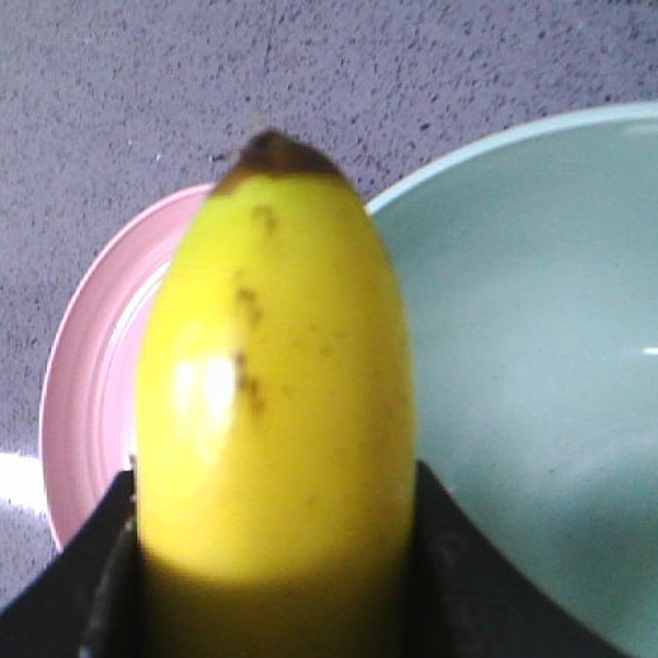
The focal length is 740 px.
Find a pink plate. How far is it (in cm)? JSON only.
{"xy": [86, 424], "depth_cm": 38.3}
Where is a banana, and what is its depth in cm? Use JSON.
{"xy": [275, 393], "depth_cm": 7.8}
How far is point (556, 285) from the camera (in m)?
0.207
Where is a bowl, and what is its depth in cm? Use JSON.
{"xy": [557, 246], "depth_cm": 19.6}
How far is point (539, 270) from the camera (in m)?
0.206
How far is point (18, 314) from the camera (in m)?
0.468
